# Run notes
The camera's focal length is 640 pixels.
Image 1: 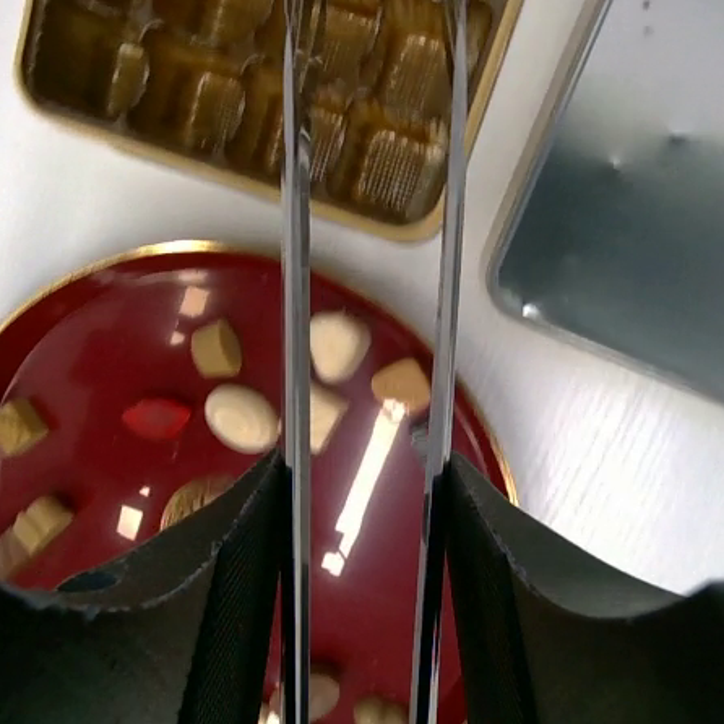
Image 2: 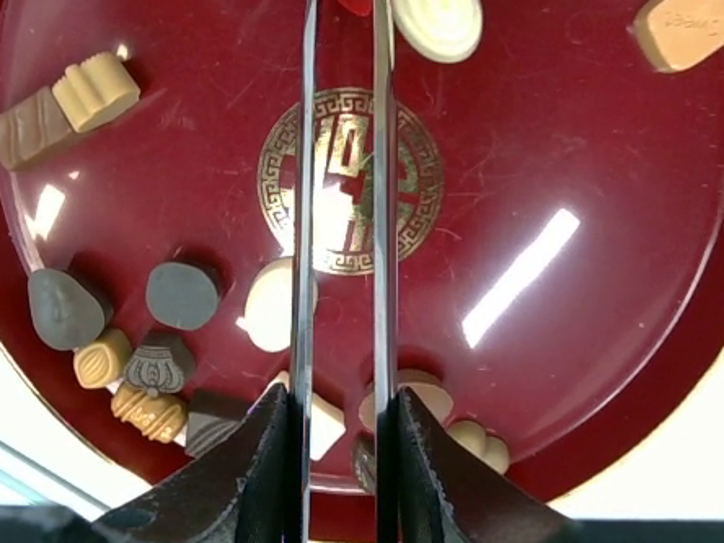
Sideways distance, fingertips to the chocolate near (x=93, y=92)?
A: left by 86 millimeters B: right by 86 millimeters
A
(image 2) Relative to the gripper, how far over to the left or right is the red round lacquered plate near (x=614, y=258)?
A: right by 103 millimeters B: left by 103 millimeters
A
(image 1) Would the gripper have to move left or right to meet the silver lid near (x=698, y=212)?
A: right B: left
A
